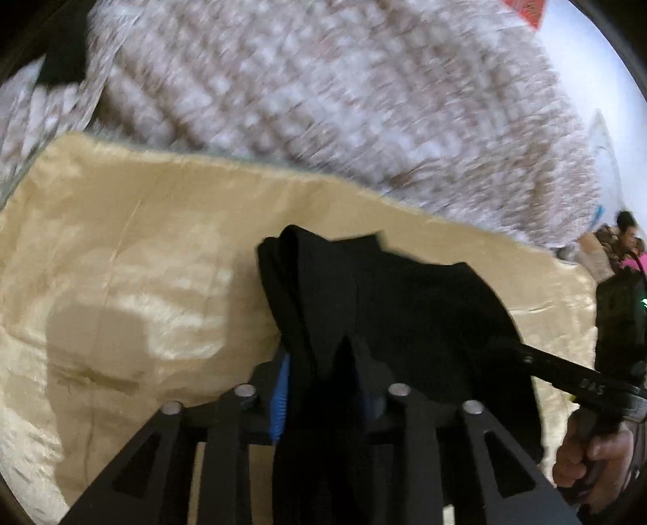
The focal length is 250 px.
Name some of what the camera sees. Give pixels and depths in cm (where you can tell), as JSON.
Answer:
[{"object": "person", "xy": [627, 234]}, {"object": "black pants", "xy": [404, 307], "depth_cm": 16.1}, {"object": "pink-white patterned bedspread", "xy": [324, 89], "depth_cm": 24.9}, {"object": "cream blanket", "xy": [121, 263], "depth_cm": 13.8}]

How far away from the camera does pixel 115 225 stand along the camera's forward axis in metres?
0.150

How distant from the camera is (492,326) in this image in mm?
150

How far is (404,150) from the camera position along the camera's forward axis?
30.9 cm

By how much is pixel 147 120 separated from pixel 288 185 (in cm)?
21.4

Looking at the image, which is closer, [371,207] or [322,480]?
[322,480]

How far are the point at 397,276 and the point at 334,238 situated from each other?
78 mm

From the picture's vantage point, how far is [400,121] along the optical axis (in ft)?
0.941

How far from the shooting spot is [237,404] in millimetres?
67

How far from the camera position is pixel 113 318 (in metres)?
0.118

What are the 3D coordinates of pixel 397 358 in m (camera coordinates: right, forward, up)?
(0.046, 0.134, -0.048)

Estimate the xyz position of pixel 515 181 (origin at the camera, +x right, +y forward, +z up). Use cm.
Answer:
(41.0, 36.9, 19.9)

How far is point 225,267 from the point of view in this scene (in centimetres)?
18.3

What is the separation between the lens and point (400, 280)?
178 mm

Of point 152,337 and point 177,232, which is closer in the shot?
point 152,337

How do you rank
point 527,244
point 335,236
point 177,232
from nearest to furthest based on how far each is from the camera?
point 177,232 < point 335,236 < point 527,244

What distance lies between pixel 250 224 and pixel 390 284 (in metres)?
0.134

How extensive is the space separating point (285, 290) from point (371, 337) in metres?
0.056
